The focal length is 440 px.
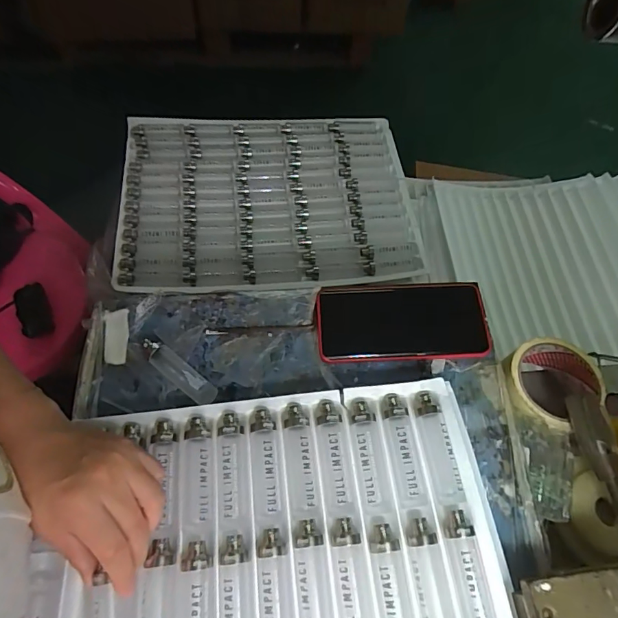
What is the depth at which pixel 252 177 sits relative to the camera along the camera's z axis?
0.717 metres

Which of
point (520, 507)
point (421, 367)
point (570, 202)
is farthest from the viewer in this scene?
point (570, 202)

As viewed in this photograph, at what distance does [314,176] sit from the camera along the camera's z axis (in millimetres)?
732

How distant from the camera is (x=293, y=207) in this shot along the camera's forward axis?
0.703 metres

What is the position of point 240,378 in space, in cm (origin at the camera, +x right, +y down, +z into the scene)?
(-6.4, 6.5, 40.7)

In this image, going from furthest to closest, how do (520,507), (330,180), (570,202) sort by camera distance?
(570,202) → (330,180) → (520,507)

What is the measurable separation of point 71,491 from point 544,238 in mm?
920

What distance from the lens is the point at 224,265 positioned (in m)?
0.636

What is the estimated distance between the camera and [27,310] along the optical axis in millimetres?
795

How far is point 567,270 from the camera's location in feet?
2.978

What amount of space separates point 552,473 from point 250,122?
0.689 metres

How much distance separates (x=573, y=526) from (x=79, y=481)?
1.390 feet

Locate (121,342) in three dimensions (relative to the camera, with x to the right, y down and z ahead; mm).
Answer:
(-180, 32, 420)

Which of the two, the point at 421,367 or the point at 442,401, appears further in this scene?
the point at 421,367

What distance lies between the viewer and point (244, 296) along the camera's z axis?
44.2 centimetres

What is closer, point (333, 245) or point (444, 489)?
point (444, 489)

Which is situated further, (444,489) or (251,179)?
(251,179)

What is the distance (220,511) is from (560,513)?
0.278 meters

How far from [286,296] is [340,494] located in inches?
7.65

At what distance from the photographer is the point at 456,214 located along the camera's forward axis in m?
0.859

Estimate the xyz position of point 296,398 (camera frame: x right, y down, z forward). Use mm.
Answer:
(-11, 75, 368)

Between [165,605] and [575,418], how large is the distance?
35.9 cm

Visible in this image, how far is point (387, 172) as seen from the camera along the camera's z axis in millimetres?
752
